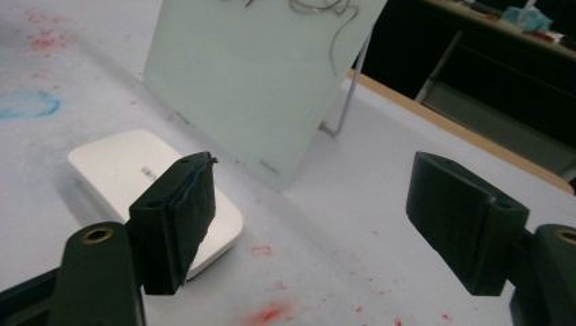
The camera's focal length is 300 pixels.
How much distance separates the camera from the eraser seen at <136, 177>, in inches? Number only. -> 7.9
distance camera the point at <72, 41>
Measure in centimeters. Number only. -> 36.1
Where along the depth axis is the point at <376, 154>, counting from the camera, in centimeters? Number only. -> 33.7
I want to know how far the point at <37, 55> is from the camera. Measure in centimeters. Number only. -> 32.3
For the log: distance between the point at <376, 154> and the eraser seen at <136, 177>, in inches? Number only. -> 9.7
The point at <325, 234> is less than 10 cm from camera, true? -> No.
